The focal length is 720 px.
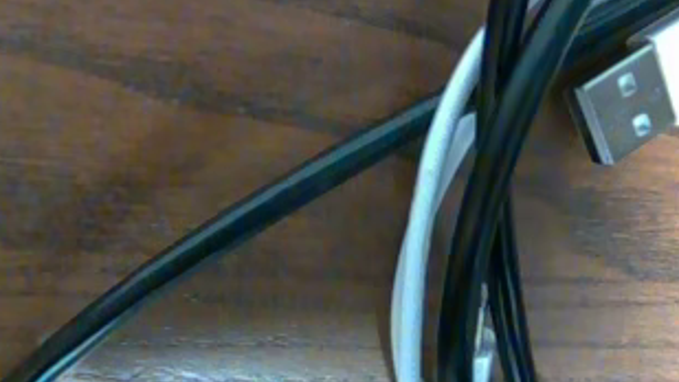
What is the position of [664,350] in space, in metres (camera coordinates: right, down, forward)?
(0.052, 0.026, 0.116)

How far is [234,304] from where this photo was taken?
96 mm

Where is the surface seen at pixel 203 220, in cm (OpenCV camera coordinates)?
(-1.8, 0.4, 9.3)

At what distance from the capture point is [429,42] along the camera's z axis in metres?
0.097

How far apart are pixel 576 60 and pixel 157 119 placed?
2.25 inches

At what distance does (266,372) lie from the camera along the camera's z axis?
0.325 feet

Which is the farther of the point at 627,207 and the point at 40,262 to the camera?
the point at 627,207

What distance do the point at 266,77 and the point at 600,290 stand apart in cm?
6.1

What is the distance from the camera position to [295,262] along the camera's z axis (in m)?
0.097

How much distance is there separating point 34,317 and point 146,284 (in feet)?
0.050

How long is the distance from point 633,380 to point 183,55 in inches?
3.40

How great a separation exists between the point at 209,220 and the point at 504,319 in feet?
0.141

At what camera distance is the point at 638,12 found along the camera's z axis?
0.099 m

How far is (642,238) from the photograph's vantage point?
11.1 centimetres

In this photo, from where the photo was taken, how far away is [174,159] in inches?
3.56

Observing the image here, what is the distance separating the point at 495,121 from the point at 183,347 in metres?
0.050

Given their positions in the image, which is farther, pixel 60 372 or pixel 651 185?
pixel 651 185

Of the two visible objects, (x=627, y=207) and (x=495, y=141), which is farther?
(x=627, y=207)

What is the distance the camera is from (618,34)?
0.330 ft

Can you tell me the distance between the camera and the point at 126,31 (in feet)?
0.283

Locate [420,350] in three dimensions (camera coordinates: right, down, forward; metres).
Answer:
(0.011, 0.022, 0.098)
